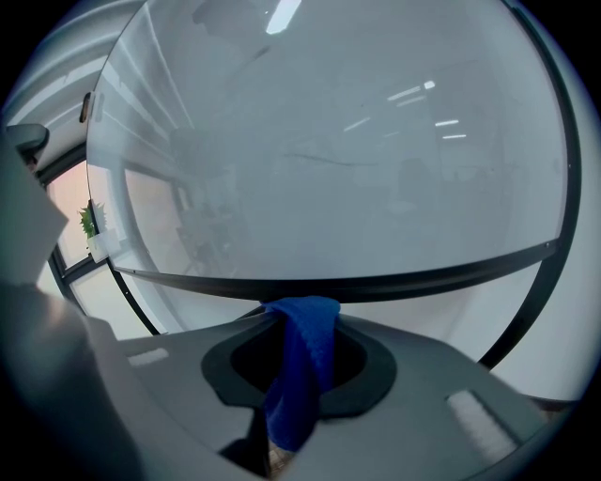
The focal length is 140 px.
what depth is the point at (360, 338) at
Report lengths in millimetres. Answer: 63 millimetres
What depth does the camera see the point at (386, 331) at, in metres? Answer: 0.065 metres
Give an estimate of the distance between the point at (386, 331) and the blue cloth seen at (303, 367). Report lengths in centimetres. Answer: 6.1 centimetres
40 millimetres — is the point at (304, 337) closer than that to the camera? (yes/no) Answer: no
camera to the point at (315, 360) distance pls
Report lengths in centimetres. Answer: 7.5 centimetres
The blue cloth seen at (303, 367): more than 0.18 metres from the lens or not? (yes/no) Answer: no
